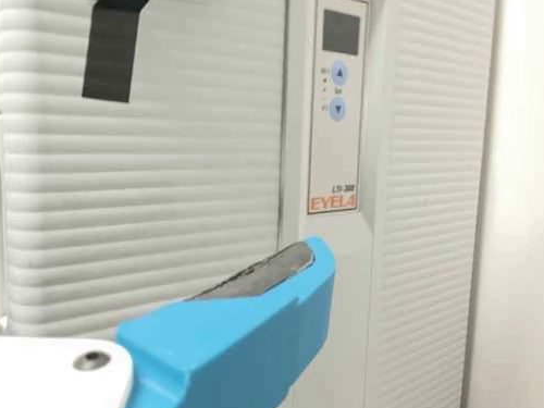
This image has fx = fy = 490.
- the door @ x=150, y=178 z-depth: 195 mm
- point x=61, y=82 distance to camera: 171 mm
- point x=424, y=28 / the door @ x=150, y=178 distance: 180 mm
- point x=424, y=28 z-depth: 278 mm
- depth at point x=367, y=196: 266 mm
